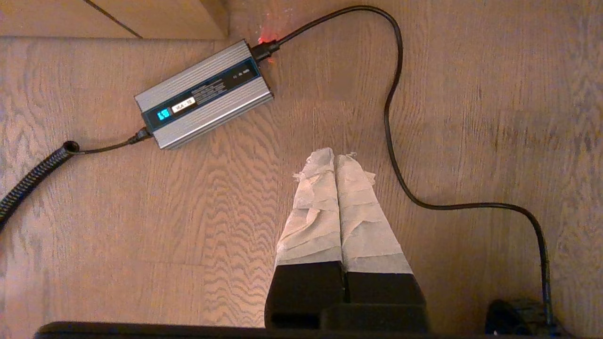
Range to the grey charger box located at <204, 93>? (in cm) 53.3 cm
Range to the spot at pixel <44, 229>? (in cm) 60.9 cm
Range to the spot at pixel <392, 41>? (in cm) 56.8 cm
